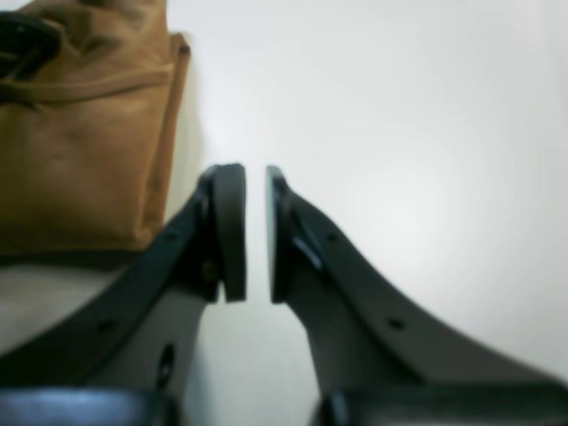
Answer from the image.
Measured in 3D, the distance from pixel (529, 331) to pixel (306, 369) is 11.9cm.
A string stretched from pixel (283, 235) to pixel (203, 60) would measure 20.9cm.
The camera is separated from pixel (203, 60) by 24.6cm.
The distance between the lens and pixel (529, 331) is 18.2cm.
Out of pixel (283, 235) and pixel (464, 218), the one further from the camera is pixel (464, 218).
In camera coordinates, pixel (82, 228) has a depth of 15.7cm.
